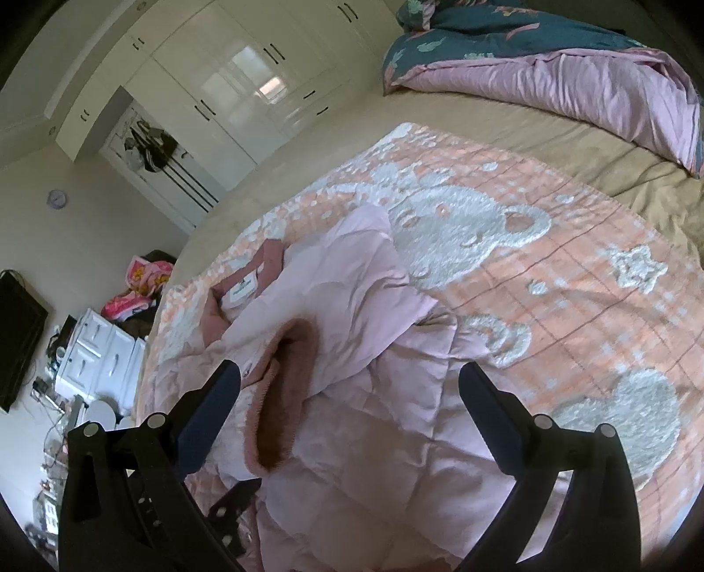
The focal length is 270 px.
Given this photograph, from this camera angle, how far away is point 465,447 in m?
0.139

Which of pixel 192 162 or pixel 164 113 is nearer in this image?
pixel 164 113

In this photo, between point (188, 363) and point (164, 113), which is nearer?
point (188, 363)

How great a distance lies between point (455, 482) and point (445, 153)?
47.1 cm

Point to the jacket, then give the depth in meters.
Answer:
(374, 440), 0.187 meters

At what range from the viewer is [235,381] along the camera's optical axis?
10.0 centimetres

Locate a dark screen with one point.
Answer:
(17, 339)

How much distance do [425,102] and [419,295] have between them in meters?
0.741

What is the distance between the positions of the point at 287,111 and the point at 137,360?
2.326m

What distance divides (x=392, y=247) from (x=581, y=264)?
196 millimetres

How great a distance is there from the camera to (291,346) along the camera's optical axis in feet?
0.784

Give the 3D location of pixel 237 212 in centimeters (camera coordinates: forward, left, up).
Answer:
(99.5, 45.3, 31.0)

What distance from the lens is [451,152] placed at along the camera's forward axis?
1.328 feet

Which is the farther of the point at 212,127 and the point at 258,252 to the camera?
the point at 212,127

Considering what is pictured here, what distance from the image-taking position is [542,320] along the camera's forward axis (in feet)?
0.598

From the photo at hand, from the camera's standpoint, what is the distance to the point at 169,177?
2.485 m

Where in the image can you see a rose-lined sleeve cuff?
[281, 396]

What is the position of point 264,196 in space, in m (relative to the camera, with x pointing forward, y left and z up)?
(0.895, 0.308, 0.334)

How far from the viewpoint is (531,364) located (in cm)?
17.1

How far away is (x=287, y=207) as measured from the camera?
0.622 meters
